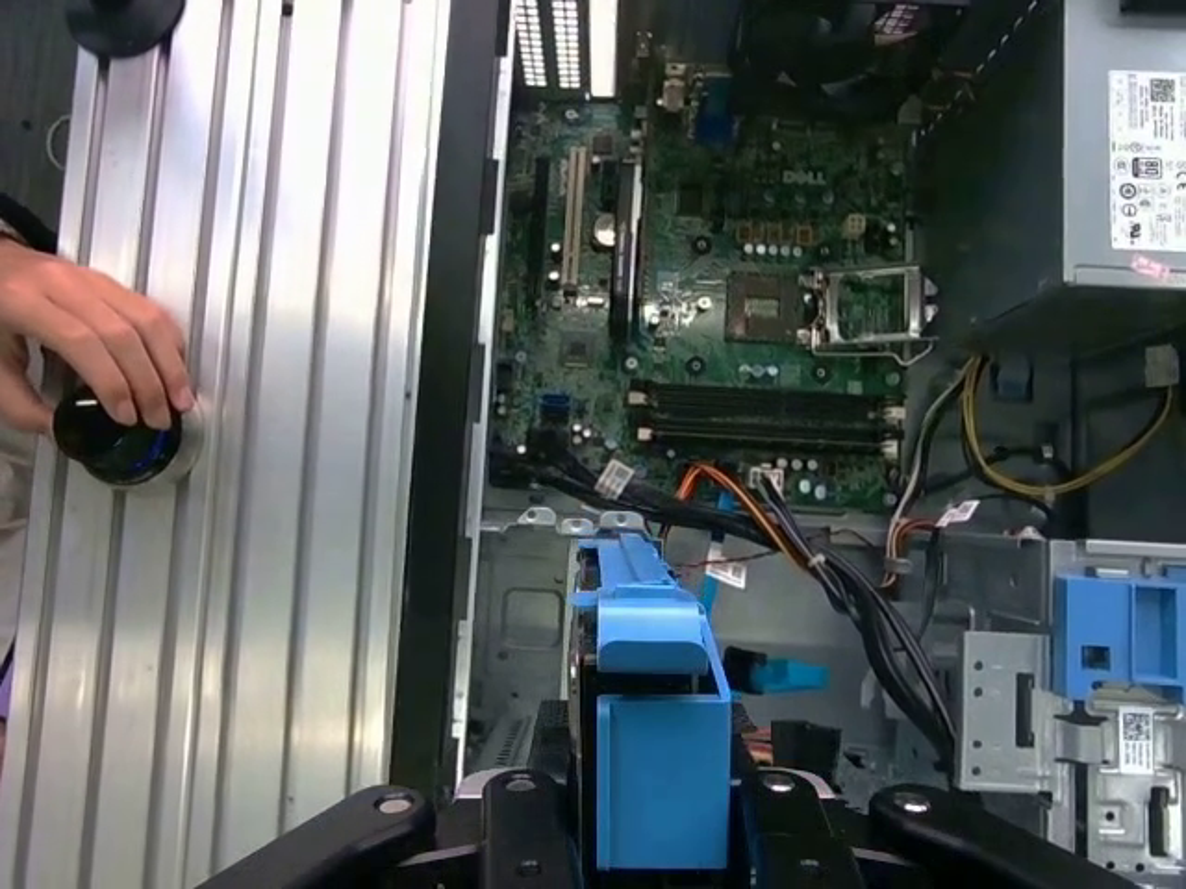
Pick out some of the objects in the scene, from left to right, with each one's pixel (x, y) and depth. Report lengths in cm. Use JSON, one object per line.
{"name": "ribbed aluminum panel", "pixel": [206, 667], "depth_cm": 44.8}
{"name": "black cable bundle", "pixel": [564, 473], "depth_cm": 37.7}
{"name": "green motherboard", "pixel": [697, 280], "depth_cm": 44.4}
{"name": "black cable bundle", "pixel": [897, 660], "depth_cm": 35.0}
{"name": "gray power supply", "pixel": [1053, 208], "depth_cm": 30.7}
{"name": "yellow cable", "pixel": [1103, 469], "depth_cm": 37.3}

